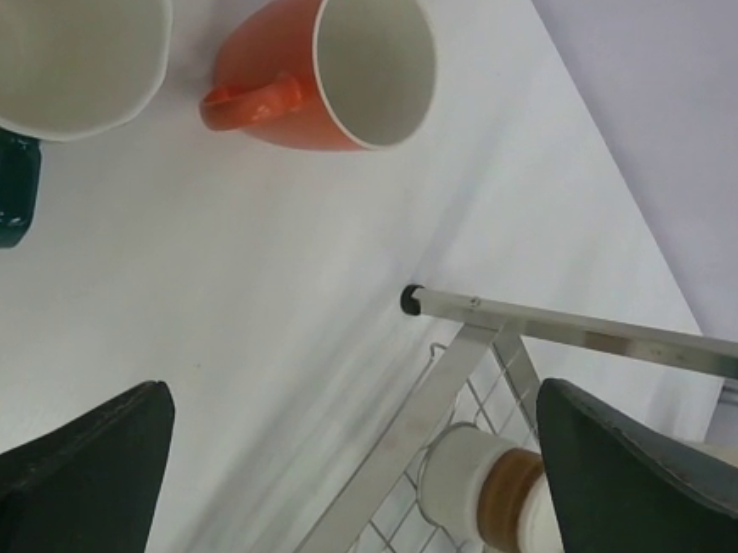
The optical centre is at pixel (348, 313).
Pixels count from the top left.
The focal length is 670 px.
[request] Give the orange cup's location relative to the fingertip point as (x, y, z) in mm; axes follow the camera with x forward, y left, z up.
[reply] (138, 14, 116)
[request] Express the mug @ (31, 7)'s location in a fingertip-centered frame whose axes match the camera (x forward, y left, z up). Units: mm.
[reply] (123, 132, 146)
